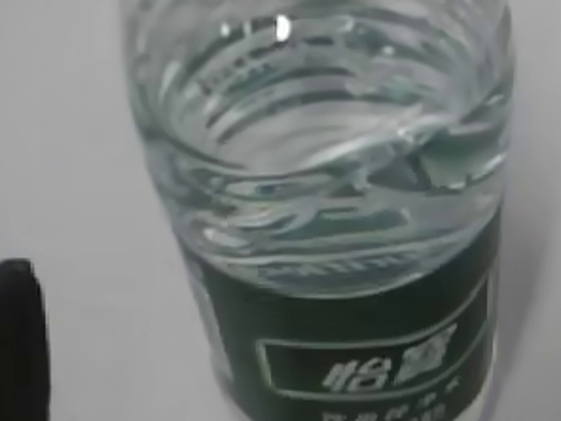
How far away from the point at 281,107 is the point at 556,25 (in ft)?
0.65

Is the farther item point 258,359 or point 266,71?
point 258,359

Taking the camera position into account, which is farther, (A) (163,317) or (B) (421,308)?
(A) (163,317)

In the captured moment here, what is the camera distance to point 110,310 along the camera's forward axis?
24.5 cm

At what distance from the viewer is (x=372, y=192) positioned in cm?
13.2

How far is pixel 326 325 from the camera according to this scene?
0.15 meters

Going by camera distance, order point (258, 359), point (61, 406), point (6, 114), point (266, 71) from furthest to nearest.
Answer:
point (6, 114), point (61, 406), point (258, 359), point (266, 71)

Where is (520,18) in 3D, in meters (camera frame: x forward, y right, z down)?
(0.301, 0.080, -0.064)

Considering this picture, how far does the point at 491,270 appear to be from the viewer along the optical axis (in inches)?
6.35

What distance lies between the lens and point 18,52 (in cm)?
31.8

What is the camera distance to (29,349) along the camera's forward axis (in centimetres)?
11.4

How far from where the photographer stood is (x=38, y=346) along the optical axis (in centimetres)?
11.9

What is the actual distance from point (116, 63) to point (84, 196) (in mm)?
58

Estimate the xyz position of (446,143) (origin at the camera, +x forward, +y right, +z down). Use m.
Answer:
(0.130, 0.023, -0.009)

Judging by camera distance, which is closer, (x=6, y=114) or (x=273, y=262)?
(x=273, y=262)

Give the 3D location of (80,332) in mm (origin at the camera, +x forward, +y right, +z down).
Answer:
(242, -50, 30)

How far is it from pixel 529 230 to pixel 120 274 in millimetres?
109

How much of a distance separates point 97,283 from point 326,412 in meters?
0.10

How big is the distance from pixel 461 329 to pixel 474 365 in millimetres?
19

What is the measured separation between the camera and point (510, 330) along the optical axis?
0.746 ft

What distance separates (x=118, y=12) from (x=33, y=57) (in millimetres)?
34

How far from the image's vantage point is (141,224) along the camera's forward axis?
263mm

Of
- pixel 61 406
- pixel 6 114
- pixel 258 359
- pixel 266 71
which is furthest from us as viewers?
pixel 6 114
